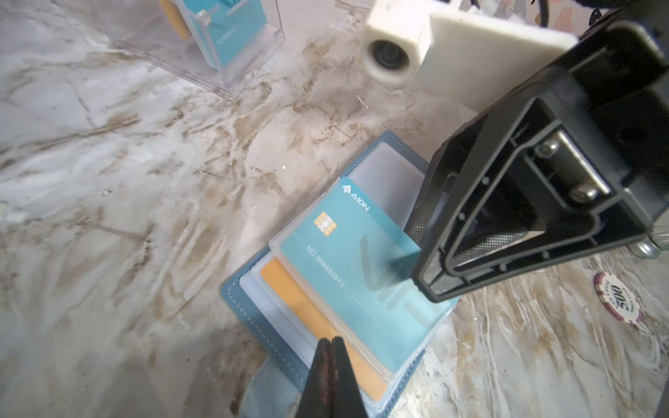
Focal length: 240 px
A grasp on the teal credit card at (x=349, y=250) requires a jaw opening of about 2.1 in.
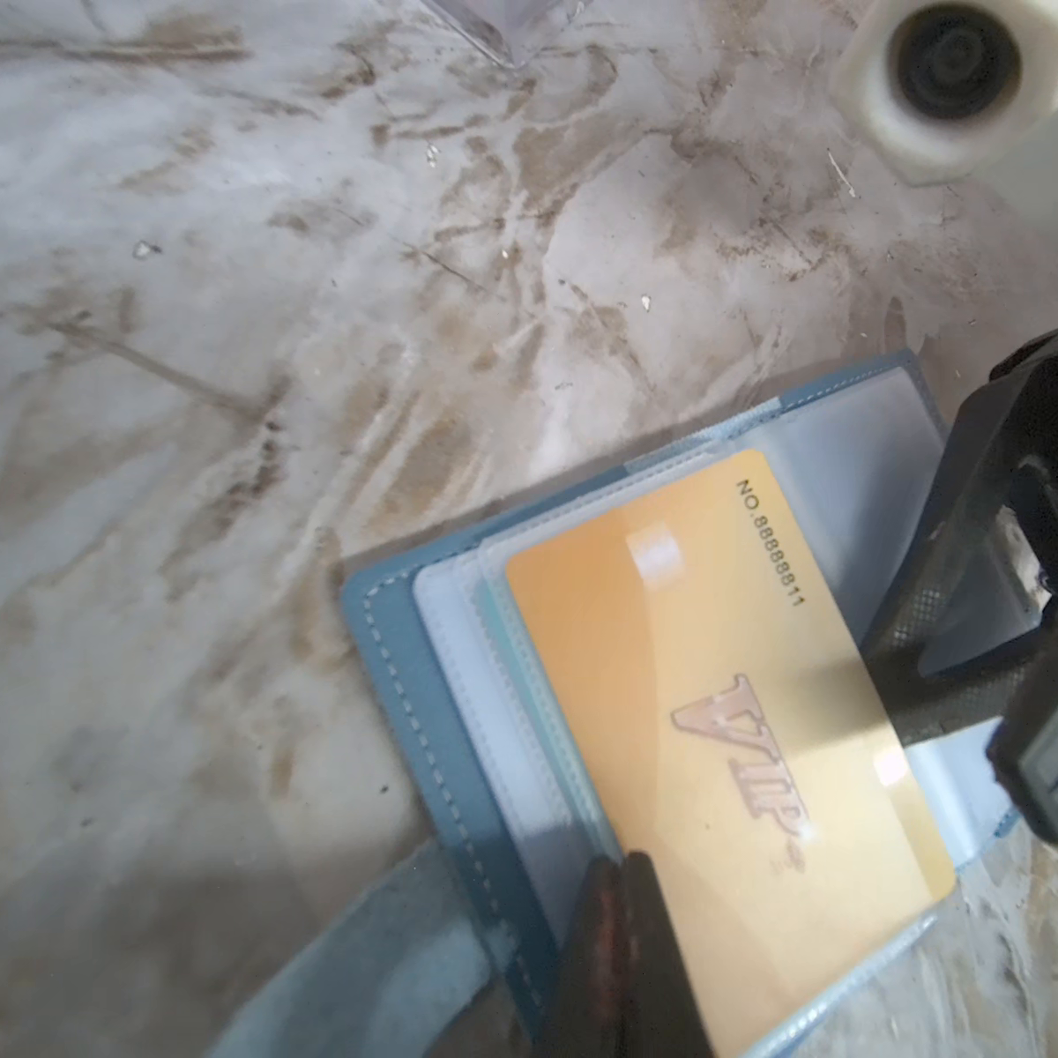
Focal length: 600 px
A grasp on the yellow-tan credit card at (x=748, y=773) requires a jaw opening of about 2.1 in.
